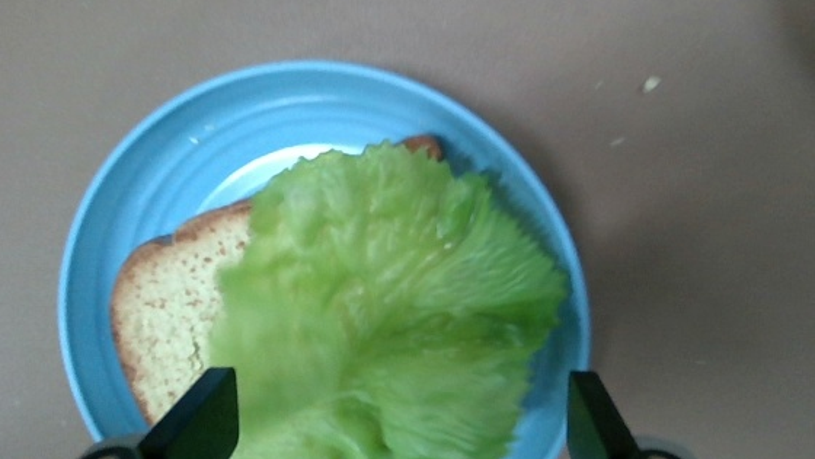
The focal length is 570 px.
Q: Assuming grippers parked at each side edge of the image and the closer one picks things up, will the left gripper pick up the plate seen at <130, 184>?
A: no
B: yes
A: B
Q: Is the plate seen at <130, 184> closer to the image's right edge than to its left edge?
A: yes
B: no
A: B
